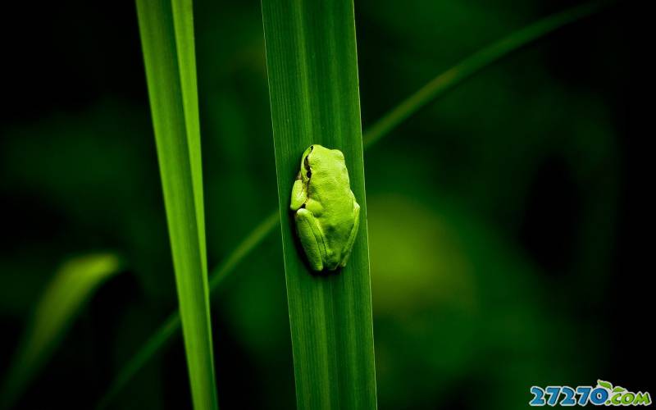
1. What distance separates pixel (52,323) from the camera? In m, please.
0.113
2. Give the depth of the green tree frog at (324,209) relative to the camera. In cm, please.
12.2
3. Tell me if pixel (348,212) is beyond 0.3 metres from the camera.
No
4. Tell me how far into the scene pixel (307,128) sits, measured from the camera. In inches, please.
4.1
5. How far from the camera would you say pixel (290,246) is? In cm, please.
11.1
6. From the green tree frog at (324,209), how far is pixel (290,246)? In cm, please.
1.7
